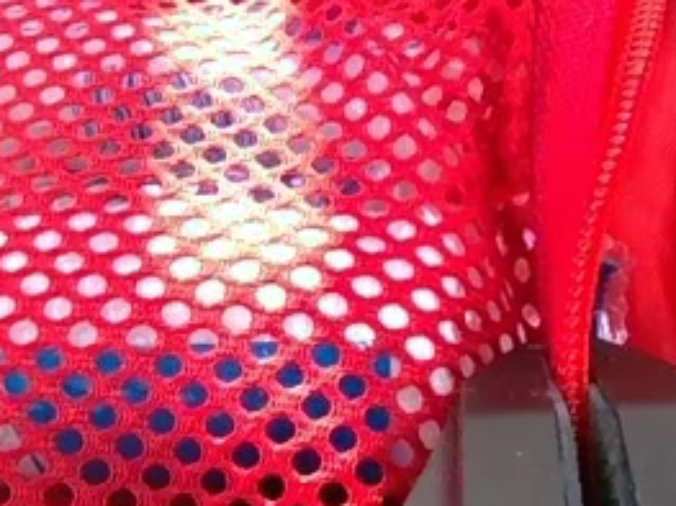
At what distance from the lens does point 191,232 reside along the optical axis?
109mm

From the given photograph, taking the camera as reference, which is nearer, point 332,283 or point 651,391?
point 651,391

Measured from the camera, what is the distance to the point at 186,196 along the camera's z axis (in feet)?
0.370

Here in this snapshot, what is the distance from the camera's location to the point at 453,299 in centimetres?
10.2

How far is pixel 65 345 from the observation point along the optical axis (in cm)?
10.1

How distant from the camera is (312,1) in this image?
5.28 inches

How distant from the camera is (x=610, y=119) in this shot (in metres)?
0.107

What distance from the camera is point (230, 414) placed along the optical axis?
9.7cm

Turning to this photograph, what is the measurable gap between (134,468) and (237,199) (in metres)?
0.031

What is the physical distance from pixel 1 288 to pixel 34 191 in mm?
14

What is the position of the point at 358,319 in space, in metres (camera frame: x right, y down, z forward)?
(0.002, 0.007, 0.101)

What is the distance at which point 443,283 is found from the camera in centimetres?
10.4

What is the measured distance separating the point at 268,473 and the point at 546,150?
4.6 cm

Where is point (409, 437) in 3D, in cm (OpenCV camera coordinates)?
(0.7, 1.7, 9.3)

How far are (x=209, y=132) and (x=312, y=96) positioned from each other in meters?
0.013

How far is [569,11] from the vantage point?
117 millimetres

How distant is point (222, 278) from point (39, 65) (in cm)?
4.4

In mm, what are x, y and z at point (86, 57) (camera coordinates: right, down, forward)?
(-31, -24, 130)

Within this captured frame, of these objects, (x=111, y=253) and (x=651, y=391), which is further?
(x=111, y=253)
